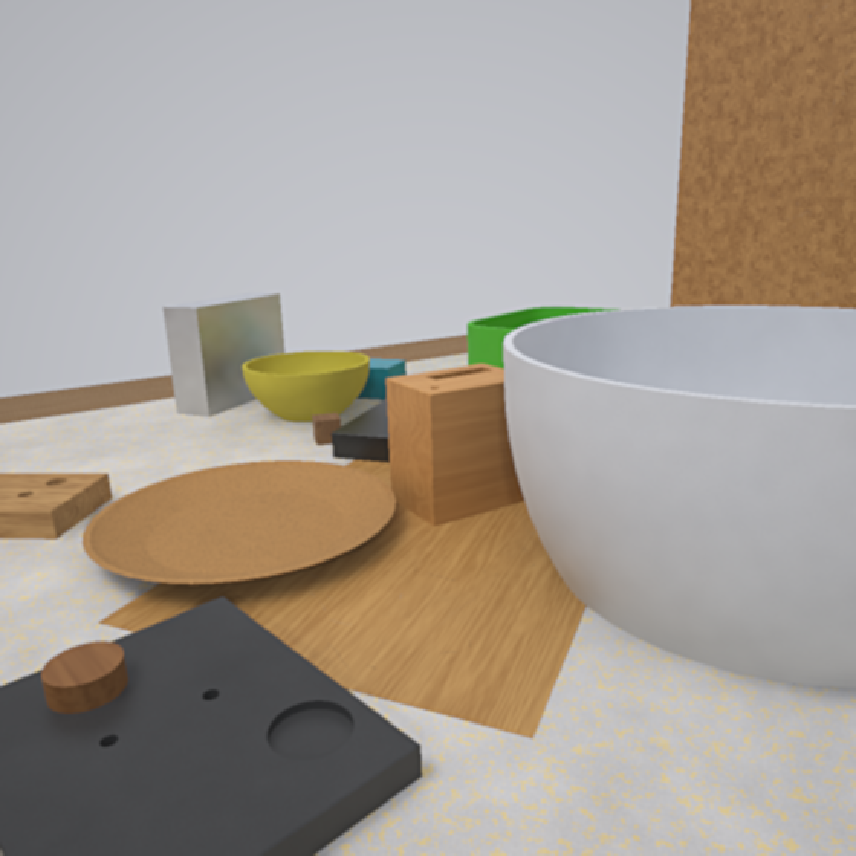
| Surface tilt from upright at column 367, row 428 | 89 degrees |
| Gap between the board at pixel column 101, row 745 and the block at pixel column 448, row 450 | 0.13 meters |
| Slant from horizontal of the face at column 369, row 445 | 90 degrees |
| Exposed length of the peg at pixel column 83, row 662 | 0.01 meters |
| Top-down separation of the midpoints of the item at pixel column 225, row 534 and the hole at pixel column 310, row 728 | 0.19 meters |
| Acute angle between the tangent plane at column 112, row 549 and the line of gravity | 67 degrees |
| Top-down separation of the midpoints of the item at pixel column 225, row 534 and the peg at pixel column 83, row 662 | 0.16 meters |
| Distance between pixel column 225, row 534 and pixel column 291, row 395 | 0.21 meters |
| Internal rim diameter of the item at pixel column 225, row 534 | 0.16 meters |
